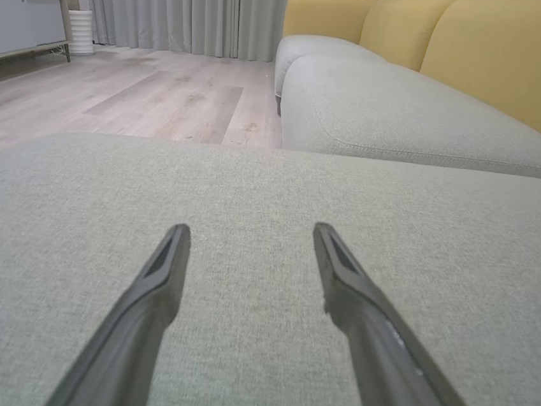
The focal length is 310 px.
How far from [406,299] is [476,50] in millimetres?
1257

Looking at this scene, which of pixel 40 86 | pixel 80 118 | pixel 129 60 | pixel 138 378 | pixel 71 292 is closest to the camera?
pixel 138 378

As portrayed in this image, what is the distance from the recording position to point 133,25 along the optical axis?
3209 millimetres

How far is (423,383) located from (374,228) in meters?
0.204

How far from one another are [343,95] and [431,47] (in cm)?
96.1

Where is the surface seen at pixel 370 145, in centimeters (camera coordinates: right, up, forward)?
(17.7, 10.2, 56.9)

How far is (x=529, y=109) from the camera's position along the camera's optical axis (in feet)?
2.782

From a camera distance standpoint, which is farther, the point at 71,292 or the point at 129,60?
the point at 129,60

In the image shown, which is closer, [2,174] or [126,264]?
[126,264]

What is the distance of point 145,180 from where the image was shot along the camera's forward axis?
0.287 m

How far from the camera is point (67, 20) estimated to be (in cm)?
230.9

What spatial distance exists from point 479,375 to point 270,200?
181 mm

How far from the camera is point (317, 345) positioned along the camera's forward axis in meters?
0.163

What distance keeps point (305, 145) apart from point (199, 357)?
1.924 ft

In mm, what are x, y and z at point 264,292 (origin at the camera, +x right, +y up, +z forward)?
(-4, -54, 187)

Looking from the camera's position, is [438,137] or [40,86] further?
[40,86]

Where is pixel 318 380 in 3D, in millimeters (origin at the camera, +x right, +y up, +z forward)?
(23, -85, 149)

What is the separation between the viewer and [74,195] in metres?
0.254

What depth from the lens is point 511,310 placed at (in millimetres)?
196

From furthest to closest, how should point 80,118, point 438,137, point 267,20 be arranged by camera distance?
1. point 267,20
2. point 80,118
3. point 438,137

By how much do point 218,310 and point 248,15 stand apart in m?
3.618

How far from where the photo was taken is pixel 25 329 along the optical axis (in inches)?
5.90

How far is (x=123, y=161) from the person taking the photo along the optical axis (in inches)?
12.70
